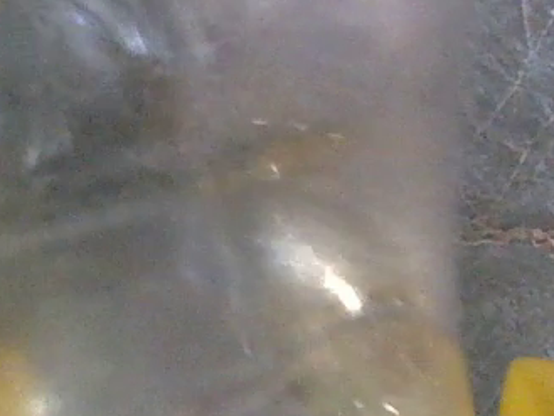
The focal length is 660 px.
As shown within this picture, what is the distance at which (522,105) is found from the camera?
0.10 metres

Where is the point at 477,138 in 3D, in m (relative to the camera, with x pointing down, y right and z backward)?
(-0.010, 0.029, -0.097)

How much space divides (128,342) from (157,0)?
0.05 metres

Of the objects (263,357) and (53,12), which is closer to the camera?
(53,12)

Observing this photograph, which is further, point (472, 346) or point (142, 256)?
point (472, 346)

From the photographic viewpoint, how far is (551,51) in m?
0.09

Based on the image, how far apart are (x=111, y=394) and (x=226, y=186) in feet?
0.12

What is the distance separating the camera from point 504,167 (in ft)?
0.33

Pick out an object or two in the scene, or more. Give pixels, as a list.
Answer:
- clear plastic bottle (174, 162)

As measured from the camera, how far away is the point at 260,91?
0.08 m

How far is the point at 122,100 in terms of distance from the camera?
79mm

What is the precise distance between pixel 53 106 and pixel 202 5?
0.02 meters

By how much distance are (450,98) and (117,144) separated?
4.6cm

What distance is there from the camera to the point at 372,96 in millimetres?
89

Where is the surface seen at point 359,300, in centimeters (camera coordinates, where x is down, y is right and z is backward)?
(1.4, 1.3, -10.5)

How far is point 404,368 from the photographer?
115 mm

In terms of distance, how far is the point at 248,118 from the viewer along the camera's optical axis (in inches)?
3.34

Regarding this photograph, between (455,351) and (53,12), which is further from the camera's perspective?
(455,351)
